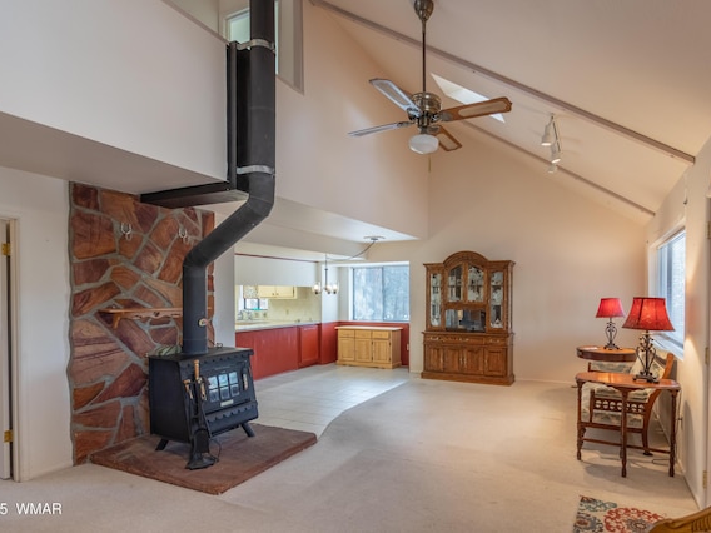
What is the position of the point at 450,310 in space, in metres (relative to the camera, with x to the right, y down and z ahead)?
(1.53, 0.72, 7.44)

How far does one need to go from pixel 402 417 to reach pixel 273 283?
381cm

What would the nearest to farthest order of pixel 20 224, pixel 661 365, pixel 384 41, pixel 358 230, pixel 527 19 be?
pixel 527 19 → pixel 20 224 → pixel 661 365 → pixel 384 41 → pixel 358 230

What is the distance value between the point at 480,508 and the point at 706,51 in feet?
9.24

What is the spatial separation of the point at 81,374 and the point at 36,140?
202 centimetres

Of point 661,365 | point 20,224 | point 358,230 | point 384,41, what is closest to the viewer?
point 20,224

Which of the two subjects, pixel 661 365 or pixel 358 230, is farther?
pixel 358 230

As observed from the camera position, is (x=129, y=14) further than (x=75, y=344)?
No

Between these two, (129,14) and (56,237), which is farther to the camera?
(56,237)

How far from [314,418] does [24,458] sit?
2.69 metres

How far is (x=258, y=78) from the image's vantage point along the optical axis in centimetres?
359

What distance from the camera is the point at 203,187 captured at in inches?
149

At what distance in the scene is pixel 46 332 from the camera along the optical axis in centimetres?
367

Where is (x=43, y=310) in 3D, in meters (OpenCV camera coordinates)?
(-2.43, 0.35, 3.65)

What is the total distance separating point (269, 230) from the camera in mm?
6646

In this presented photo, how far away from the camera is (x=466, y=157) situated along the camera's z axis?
25.0ft

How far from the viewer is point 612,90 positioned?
289 cm

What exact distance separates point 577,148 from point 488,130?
6.14 feet

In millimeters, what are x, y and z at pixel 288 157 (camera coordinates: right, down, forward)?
(-626, -1027, 4355)

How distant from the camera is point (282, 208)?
4798 millimetres

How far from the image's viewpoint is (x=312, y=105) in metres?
4.79

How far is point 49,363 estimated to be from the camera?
3677mm

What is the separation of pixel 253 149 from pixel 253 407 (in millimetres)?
2307
